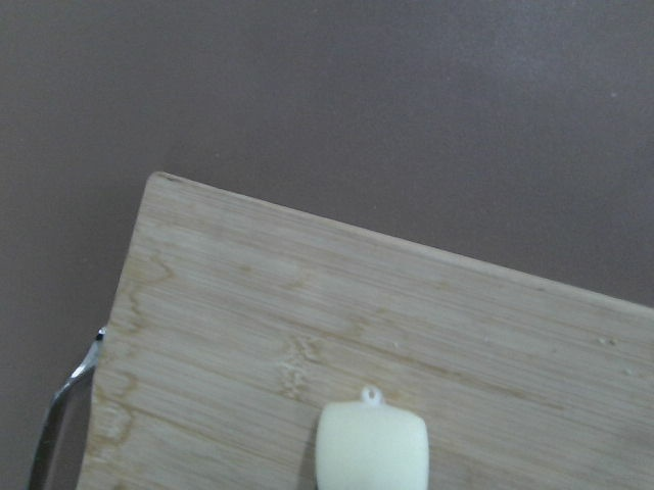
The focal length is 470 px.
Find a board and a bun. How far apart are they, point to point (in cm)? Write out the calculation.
Board: at (257, 307), depth ≈ 16.7 cm
Bun: at (370, 447), depth ≈ 13.6 cm
Difference in the image plane ≈ 5.2 cm
Depth difference = 16.7 − 13.6 = 3.1 cm
Total distance = √(difference in the image plane² + depth difference²) = √(5.2² + 3.1²) = 6.1 cm
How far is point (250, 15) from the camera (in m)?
0.191
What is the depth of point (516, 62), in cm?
17.6
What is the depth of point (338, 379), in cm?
16.2
